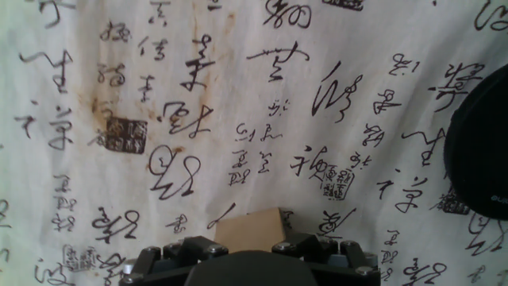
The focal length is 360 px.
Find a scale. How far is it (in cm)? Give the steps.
Location: (478, 159)
Edges: (475, 86), (475, 212)
Apparent size = 212 − 86 = 126 px
True size ≈ 10.6 cm
Distance from the camera = focal length × true size ÷ apparent size = 360 × 10.6 ÷ 126 = 30.3 cm
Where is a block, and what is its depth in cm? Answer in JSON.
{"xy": [253, 231], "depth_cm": 29.3}
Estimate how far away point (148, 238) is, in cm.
32.2
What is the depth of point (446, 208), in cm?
32.1
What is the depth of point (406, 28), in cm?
25.5
